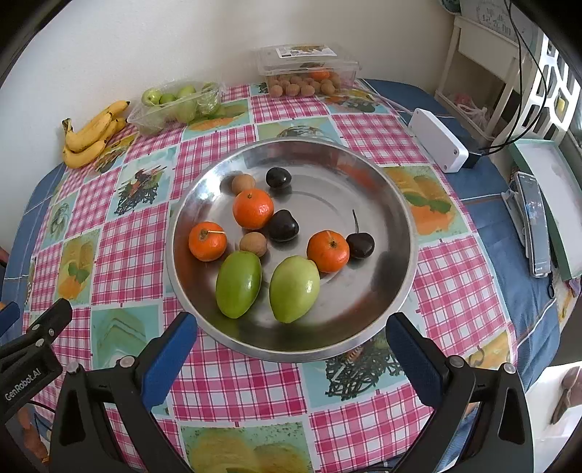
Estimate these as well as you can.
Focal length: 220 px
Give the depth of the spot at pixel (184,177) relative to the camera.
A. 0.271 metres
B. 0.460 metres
A
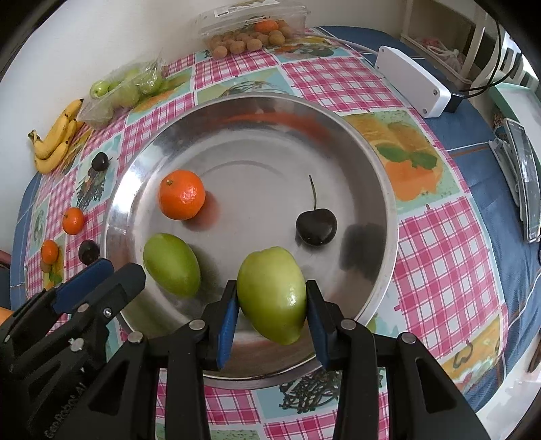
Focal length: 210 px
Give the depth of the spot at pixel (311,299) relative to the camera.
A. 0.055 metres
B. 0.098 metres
B
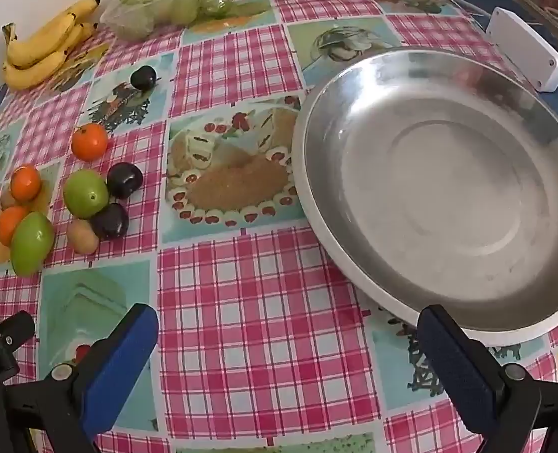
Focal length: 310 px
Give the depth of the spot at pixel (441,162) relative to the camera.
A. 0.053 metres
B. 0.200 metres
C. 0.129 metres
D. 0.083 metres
B
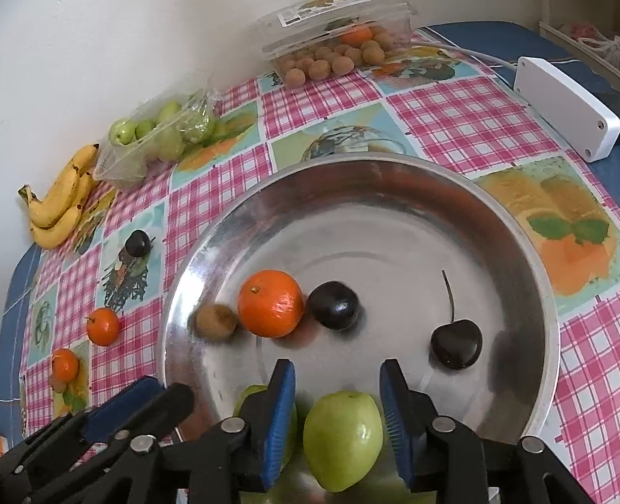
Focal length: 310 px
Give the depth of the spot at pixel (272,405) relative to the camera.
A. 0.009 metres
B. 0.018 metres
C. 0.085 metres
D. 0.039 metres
C
